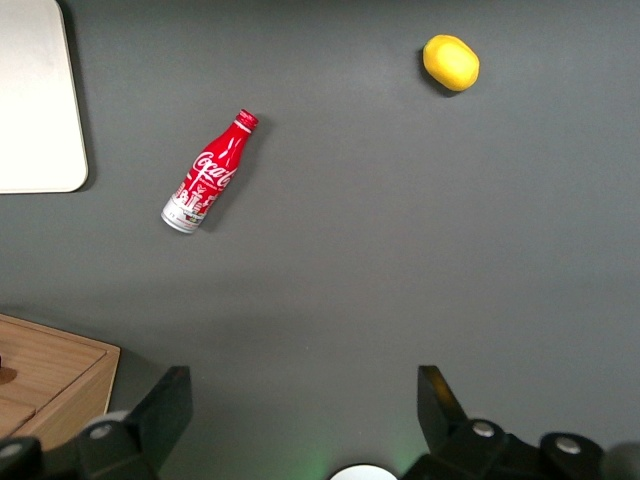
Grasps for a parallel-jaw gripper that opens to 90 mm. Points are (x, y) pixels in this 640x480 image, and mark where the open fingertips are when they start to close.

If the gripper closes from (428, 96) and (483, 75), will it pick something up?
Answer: No

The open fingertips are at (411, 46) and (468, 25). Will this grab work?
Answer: No

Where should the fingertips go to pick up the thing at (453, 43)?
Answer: [[431, 88], [466, 40]]

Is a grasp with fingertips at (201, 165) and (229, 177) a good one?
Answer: No

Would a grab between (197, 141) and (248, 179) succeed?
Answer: Yes

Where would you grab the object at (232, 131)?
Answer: [[193, 156], [235, 188]]

